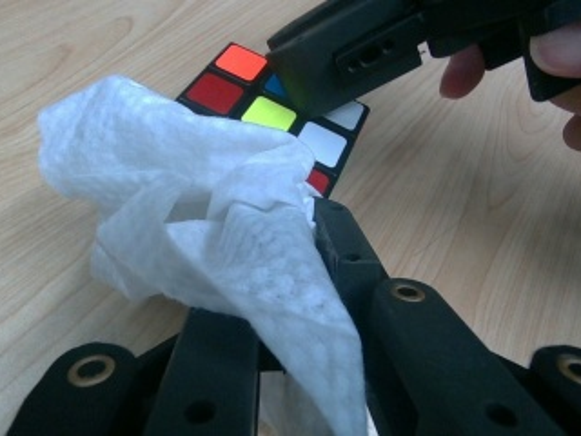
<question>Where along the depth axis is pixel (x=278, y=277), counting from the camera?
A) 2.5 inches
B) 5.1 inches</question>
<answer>A</answer>
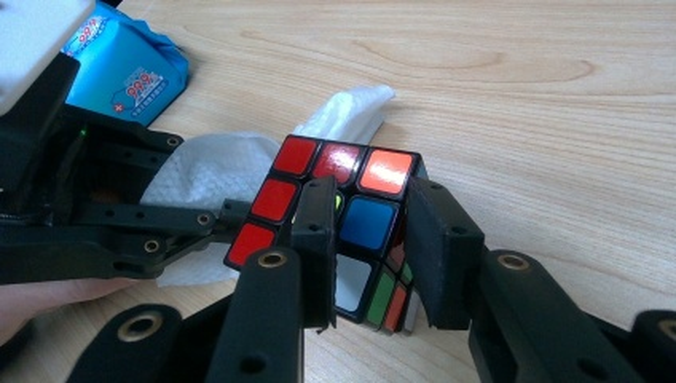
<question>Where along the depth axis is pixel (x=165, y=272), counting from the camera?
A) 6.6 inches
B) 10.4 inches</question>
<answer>A</answer>
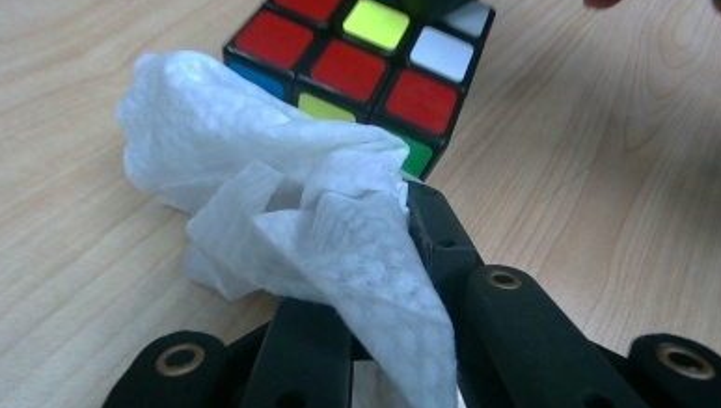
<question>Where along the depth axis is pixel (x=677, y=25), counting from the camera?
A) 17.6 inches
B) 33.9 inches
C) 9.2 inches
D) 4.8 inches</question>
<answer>C</answer>
